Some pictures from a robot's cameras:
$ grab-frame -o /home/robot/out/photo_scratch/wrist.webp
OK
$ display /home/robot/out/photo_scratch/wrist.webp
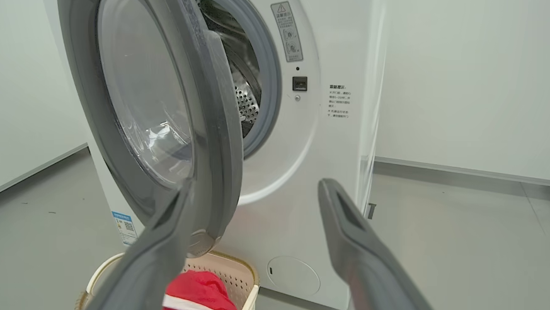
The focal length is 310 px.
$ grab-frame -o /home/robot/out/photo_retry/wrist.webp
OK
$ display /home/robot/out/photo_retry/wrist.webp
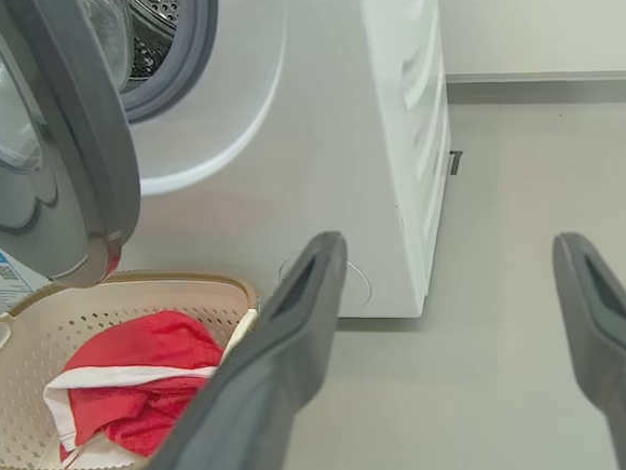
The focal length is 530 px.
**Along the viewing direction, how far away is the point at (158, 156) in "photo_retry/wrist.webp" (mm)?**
It's about 574 mm away.

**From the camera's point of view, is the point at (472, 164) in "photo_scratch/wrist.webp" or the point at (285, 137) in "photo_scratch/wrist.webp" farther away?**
the point at (472, 164) in "photo_scratch/wrist.webp"

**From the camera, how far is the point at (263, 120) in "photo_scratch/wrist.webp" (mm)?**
Approximately 479 mm.

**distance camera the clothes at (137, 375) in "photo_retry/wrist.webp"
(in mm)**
Its depth is about 541 mm.

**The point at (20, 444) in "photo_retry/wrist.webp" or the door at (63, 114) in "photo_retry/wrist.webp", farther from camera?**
The point at (20, 444) in "photo_retry/wrist.webp", I'd say.

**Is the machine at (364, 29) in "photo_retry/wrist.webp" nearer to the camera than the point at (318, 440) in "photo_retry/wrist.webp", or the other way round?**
The nearer one is the machine at (364, 29) in "photo_retry/wrist.webp".

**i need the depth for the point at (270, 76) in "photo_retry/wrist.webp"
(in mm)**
Estimated at 471 mm.

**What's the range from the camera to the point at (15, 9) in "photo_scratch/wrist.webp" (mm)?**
Approximately 956 mm.

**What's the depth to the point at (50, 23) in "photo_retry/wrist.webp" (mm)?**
Maybe 272 mm.

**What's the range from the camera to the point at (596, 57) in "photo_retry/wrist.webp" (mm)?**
It's roughly 900 mm from the lens.

